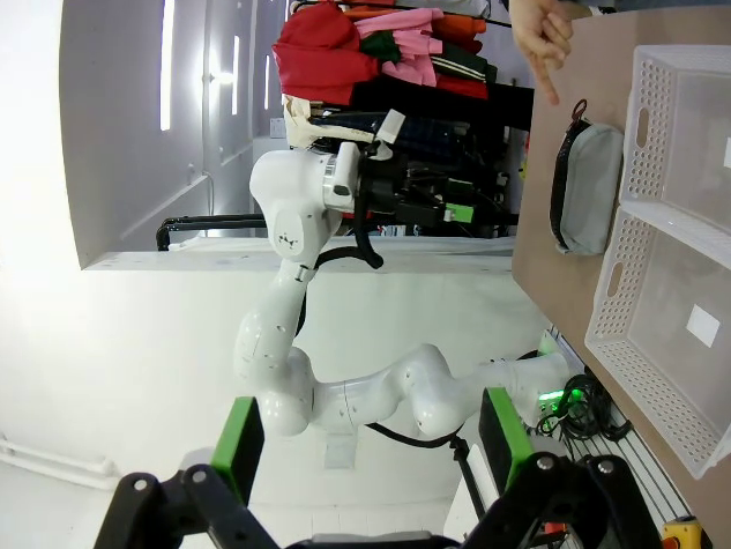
The surface at (312, 289) has a depth from the camera of 1.94 m.
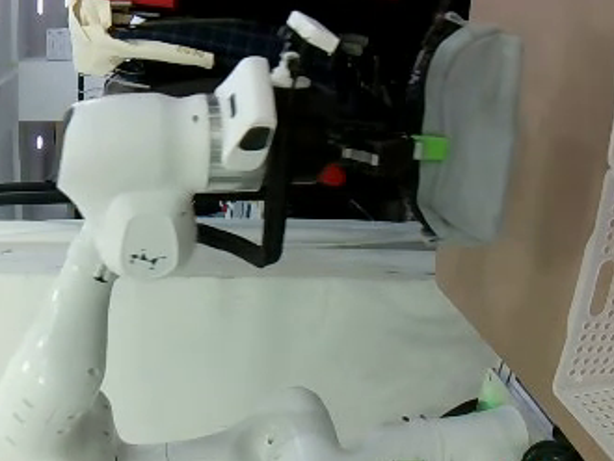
The surface at (38, 71) has a depth from the camera of 5.89 m.
